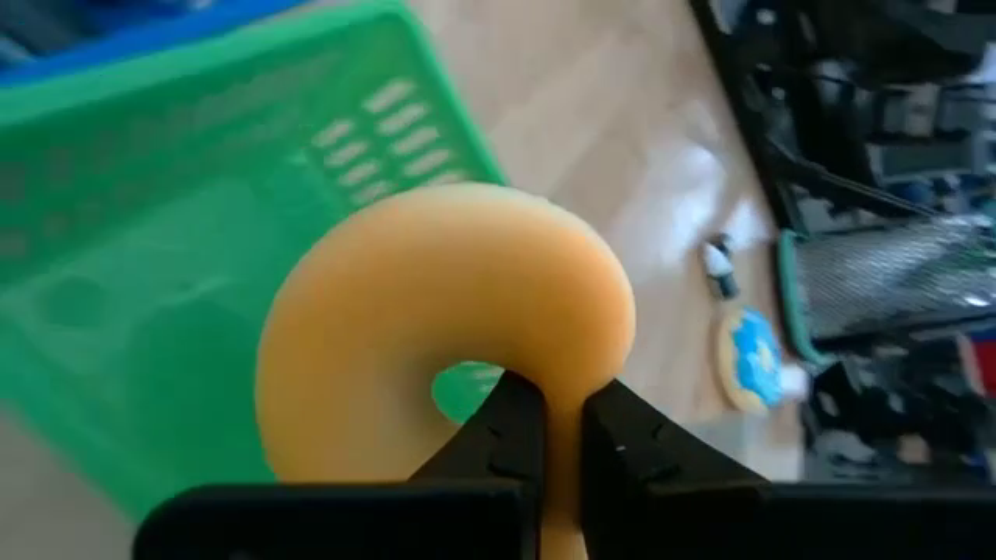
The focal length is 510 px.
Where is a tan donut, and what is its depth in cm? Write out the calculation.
Pixel: (464, 273)
Opposite edges: (276, 298), (591, 391)
Size in pixels = sqrt((591 - 276)**2 + (391 - 298)**2) = 328 px
True size ~ 5.8 cm
Distance from the camera = focal length * true size / size in pixels = 510 * 5.8 / 328 = 9.0 cm
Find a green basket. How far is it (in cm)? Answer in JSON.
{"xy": [223, 161], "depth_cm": 13.7}
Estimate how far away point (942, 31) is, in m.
0.270
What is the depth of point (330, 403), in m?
0.088
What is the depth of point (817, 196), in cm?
62.9
